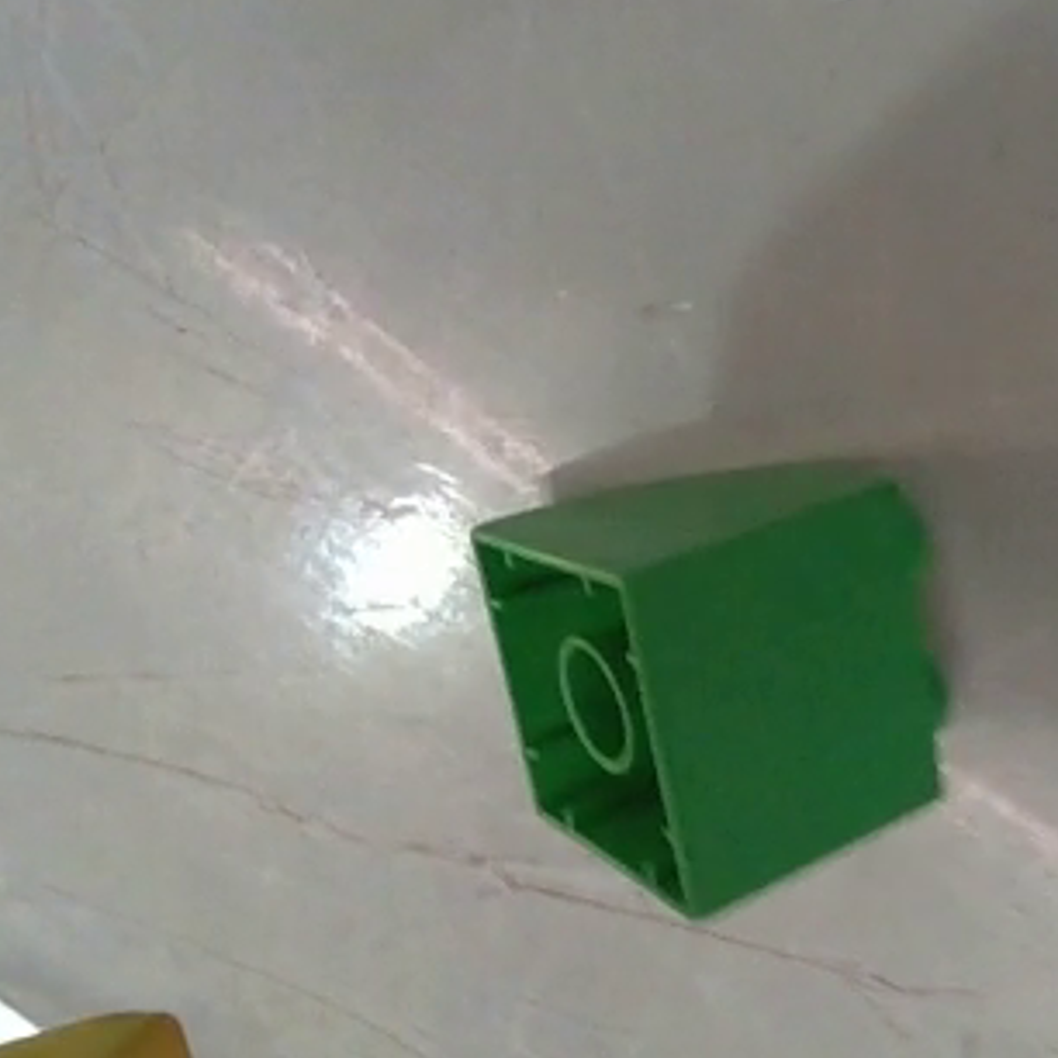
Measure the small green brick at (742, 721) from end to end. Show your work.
True size ~ 3.8 cm
Edges: (684, 477), (779, 877)
Apparent size = sqrt((779 - 684)**2 + (877 - 477)**2) = 411 px
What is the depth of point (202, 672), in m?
0.15
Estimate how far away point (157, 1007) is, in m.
0.17
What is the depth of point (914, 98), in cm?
11.9
